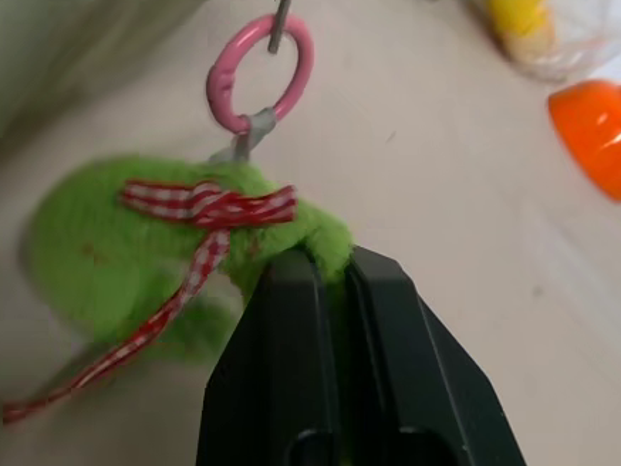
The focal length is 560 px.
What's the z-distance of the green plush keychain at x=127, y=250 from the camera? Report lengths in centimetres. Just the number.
10.9
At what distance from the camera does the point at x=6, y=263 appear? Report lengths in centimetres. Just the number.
11.3
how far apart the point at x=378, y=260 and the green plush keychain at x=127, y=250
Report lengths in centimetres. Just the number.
5.1
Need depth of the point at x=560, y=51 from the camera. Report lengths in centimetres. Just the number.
46.5
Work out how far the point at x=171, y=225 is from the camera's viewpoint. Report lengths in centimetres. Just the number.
10.5
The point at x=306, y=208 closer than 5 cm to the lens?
No.
